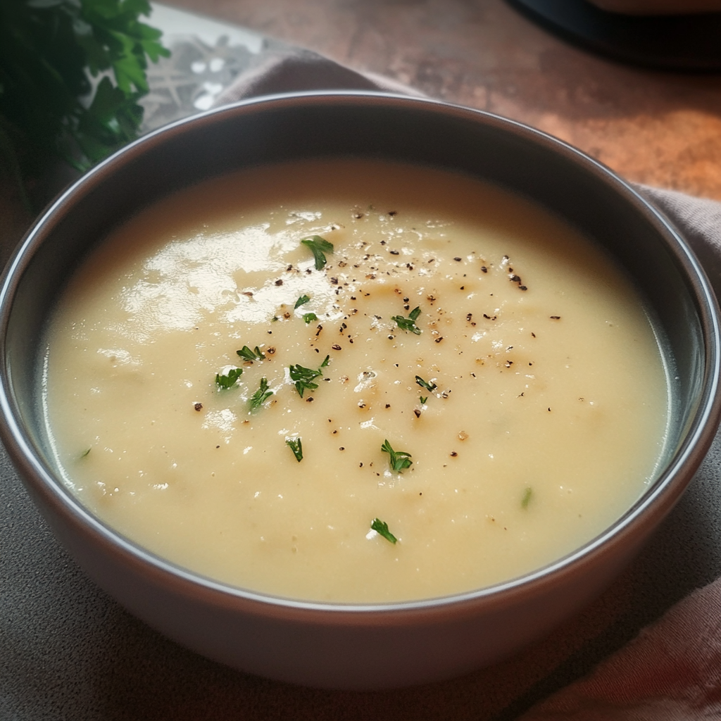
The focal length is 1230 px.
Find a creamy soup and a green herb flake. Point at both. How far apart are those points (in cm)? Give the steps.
Creamy soup: at (355, 385), depth ≈ 28.6 cm
Green herb flake: at (306, 377), depth ≈ 28.5 cm
Offset in the image plane ≈ 1.2 cm
Depth offset = 28.6 - 28.5 = 0.1 cm
Distance = √(offset in the image plane² + depth offset²) = √(1.2² + 0.1²) = 1.2 cm
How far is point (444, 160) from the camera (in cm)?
34.3
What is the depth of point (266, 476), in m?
0.267
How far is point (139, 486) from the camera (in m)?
0.267
